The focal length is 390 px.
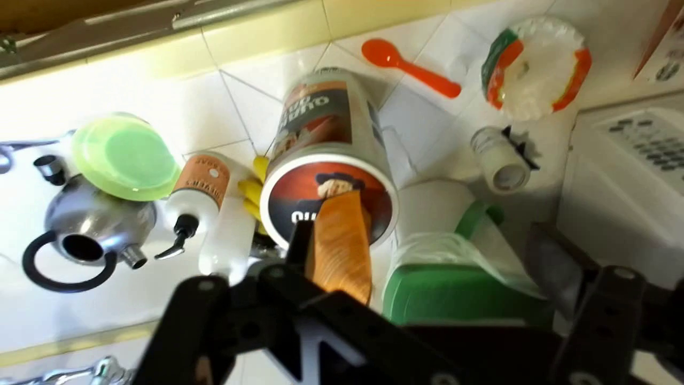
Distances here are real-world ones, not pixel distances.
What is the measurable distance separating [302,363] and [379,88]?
0.483 metres

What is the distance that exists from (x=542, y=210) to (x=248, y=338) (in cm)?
67.9

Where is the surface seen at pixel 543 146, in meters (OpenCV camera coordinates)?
(0.308, -0.073, 0.606)

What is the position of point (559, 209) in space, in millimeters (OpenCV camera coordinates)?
(369, 26, 673)

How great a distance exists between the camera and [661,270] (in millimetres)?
451

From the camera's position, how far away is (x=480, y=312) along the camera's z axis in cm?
47.2

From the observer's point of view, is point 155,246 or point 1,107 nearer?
point 1,107

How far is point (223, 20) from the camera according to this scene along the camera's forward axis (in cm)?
47.8

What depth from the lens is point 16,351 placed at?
3.101 ft

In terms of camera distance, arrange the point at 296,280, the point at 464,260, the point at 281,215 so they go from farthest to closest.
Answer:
the point at 464,260 > the point at 281,215 > the point at 296,280

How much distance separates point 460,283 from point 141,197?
633 mm

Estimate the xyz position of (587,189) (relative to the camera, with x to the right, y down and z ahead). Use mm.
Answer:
(359, -7, 581)

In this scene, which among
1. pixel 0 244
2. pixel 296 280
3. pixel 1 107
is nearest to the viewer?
pixel 296 280

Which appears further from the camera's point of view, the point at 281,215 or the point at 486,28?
the point at 486,28

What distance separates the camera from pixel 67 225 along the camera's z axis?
760 mm

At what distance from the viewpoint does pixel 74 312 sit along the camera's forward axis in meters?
0.912

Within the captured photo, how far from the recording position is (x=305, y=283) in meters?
0.110

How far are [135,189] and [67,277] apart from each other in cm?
29.2

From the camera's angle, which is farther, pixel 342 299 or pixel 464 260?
pixel 464 260

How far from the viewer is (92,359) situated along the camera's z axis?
873 millimetres

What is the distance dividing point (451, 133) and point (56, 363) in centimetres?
98.4

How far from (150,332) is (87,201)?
13.05 inches

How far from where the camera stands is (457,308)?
47.4 centimetres
